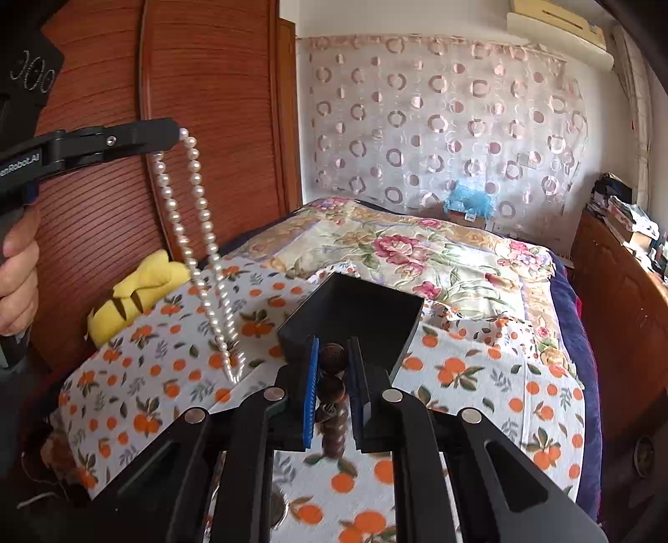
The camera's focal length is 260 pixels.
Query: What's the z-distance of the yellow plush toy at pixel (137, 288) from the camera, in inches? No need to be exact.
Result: Depth: 22 in.
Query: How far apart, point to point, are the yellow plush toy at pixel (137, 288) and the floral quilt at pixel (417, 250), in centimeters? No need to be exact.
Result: About 107 cm.
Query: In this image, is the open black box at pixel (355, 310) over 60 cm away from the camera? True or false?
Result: false
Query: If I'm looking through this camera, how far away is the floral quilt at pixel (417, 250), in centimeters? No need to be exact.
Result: 109 cm or so.
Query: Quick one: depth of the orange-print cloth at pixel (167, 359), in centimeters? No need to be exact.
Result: 30 cm or so.
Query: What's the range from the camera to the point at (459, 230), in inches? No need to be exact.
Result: The point at (459, 230) sits about 48 in away.
